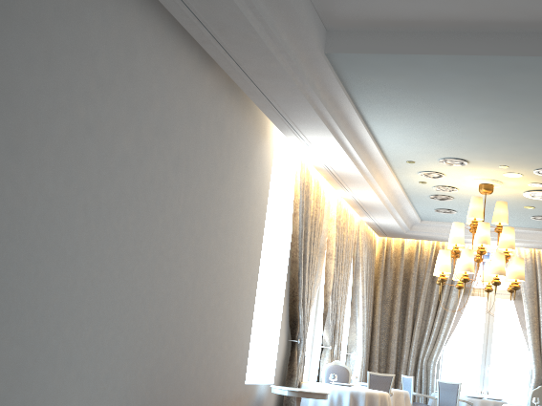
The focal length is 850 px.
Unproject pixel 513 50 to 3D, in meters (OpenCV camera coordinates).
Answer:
(2.35, -1.47, 8.28)

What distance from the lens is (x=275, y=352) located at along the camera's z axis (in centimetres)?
1241

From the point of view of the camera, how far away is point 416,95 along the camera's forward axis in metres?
9.77

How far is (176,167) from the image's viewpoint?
27.8 ft

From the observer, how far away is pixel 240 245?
10.5 meters

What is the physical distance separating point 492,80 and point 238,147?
304 centimetres

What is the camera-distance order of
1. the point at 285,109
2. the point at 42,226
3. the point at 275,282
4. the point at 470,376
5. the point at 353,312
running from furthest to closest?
the point at 470,376 → the point at 353,312 → the point at 275,282 → the point at 285,109 → the point at 42,226

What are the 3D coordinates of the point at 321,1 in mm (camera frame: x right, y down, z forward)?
(482, -1912, 8172)

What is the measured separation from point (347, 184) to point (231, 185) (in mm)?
4129

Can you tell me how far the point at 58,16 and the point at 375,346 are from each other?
1335cm

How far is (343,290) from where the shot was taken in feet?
51.0

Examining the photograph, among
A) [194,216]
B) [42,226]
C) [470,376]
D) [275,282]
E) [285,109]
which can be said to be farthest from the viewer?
[470,376]

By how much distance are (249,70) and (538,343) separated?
11.1 meters

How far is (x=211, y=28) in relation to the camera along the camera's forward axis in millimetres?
7810

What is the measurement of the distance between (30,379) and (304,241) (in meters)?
7.15

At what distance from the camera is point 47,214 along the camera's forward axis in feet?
20.5

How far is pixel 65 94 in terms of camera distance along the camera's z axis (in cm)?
641

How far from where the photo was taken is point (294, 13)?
7.80 m

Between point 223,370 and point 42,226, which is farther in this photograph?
point 223,370

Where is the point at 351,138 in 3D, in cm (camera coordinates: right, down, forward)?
(108, -87, 1147)

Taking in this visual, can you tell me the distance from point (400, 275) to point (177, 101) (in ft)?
36.3

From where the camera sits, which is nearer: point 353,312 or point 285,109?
point 285,109
